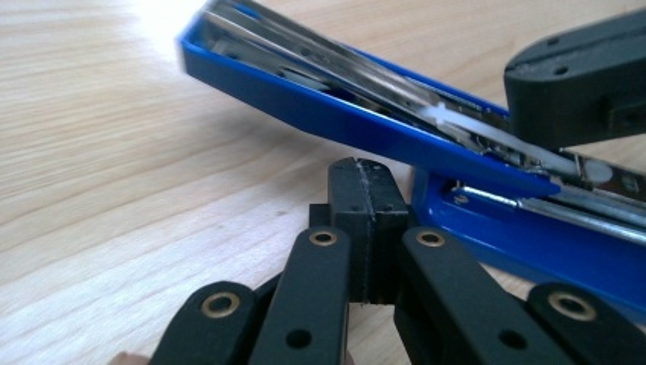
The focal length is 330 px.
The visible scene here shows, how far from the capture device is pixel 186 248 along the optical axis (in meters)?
0.10

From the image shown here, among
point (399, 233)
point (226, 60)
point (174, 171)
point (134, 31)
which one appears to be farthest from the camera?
point (134, 31)

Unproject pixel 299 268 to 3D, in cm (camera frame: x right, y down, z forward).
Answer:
(-0.3, 1.2, 4.6)

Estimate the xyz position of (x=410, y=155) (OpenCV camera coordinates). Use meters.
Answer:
(0.026, -0.008, 0.097)

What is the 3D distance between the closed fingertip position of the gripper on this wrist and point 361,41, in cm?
9.1

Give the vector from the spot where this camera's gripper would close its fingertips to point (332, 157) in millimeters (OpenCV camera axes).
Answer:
(-6, -17, 10)

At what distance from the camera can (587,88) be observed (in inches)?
2.84

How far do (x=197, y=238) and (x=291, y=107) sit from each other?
0.158 feet

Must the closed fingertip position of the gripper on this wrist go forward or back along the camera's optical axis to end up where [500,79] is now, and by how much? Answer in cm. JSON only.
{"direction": "forward", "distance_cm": 5.6}

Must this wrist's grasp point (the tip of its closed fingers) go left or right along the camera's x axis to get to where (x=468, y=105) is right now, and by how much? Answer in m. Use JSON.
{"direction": "right", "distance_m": 0.035}

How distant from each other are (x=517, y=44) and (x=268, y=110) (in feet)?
0.55

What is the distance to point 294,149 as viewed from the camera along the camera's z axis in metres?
0.12

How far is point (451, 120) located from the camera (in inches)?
3.83

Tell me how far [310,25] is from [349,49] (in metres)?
0.07

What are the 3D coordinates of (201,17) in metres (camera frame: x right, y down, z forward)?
(-0.033, -0.045, 0.089)

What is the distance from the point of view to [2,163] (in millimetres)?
98

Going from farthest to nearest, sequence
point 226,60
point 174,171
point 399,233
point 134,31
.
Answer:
point 134,31 > point 174,171 > point 226,60 > point 399,233

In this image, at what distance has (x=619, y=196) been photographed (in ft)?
0.32

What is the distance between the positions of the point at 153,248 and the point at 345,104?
0.224 ft

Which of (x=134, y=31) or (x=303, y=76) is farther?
(x=134, y=31)

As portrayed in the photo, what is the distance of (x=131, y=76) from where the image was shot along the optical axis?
4.84 inches

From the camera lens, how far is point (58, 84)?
0.12 metres

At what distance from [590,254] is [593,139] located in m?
0.05

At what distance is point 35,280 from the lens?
8.5 cm

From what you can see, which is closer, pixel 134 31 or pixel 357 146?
pixel 357 146

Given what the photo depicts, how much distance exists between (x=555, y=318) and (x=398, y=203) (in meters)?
0.03

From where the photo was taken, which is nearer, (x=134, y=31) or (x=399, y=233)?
(x=399, y=233)
